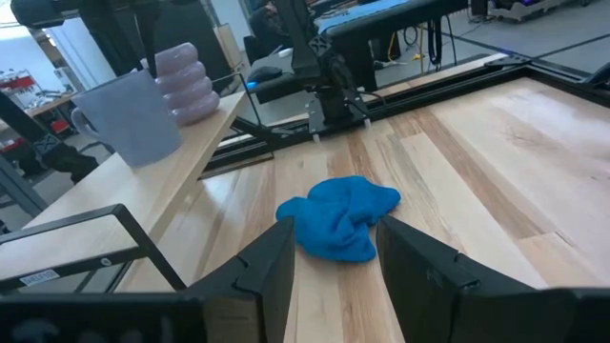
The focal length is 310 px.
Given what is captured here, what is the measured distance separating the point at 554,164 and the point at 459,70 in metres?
0.38

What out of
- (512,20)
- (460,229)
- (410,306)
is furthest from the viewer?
(512,20)

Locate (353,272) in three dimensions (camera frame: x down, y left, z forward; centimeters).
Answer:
(10.6, -5.0, 32.8)

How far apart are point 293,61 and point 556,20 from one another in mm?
4277

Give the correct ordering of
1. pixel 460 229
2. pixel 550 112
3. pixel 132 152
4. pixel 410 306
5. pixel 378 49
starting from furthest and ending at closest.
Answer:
pixel 378 49 > pixel 550 112 > pixel 132 152 > pixel 460 229 > pixel 410 306

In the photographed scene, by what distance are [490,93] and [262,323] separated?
2.126 ft

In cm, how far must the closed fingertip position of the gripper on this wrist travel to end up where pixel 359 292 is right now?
22.4

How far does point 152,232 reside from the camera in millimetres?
237

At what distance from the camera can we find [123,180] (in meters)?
0.35

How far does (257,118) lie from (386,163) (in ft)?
0.86

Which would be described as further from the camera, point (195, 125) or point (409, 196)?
point (195, 125)

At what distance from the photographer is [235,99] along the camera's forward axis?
0.52 metres

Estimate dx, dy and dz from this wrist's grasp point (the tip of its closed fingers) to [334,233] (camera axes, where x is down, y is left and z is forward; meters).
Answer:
(0.045, -0.019, 0.214)

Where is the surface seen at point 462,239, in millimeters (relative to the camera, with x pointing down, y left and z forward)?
(69, -162, 318)

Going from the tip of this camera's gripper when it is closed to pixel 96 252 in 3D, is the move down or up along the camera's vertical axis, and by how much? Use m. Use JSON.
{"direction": "down", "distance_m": 0.043}

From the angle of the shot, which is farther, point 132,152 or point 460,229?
point 132,152

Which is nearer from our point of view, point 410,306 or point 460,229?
point 410,306

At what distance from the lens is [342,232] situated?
1.053ft

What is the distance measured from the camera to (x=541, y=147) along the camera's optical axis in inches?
15.76

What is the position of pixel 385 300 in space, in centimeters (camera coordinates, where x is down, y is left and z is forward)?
(12.0, -7.5, 28.9)

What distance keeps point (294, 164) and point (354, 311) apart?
1.107ft

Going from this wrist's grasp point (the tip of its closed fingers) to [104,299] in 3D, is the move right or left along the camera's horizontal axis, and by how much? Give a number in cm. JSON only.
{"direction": "left", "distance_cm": 3.4}

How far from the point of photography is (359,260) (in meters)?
0.33

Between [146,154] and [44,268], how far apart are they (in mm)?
164

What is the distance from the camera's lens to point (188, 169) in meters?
0.32

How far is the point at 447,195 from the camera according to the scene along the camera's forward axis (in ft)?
1.25

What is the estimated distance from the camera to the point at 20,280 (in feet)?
0.79
